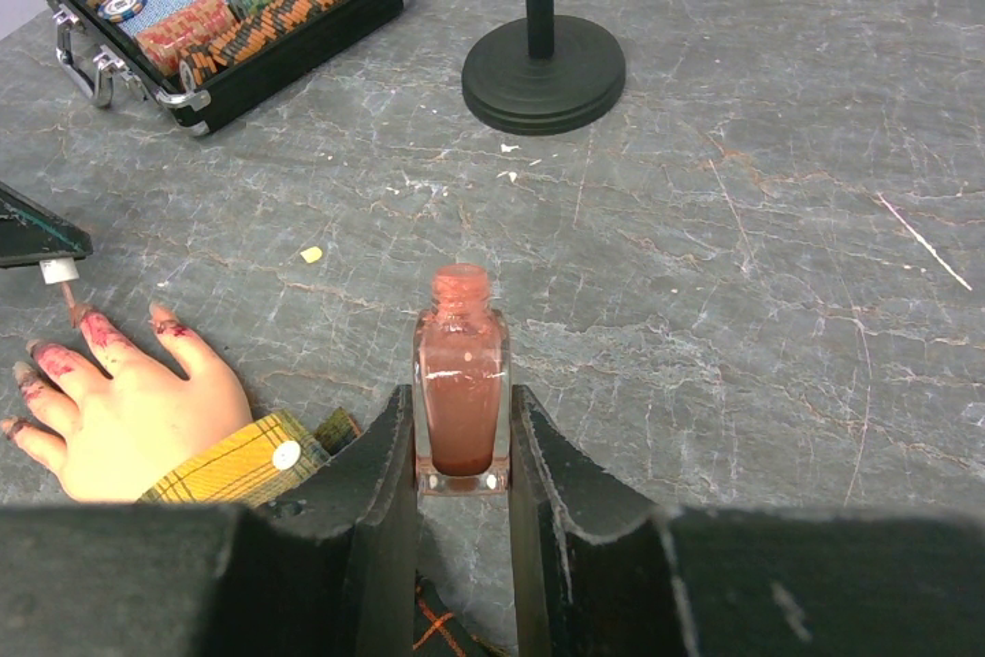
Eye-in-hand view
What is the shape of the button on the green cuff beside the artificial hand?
The cuff beside the artificial hand is yellow rather than green, and its button is round.
Tell me the width of the open brownish polish bottle at 460,397 in the real world.
Around 19 millimetres, I'd say.
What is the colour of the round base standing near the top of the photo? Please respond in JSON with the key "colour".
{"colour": "black"}
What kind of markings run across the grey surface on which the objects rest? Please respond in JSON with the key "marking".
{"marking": "thin, irregular marble-like veins"}
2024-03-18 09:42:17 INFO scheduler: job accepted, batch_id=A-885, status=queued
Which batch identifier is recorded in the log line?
The recorded batch identifier is A-885.
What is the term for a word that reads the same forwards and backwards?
A palindrome
Please estimate the real-world length of the open brownish polish bottle at 460,397, taking its longest visible dimension.
I'd guess 48 millimetres.
Which of the open brownish polish bottle at 460,397 or the thin brush at 64,286 is the shorter distance from the camera?
the open brownish polish bottle
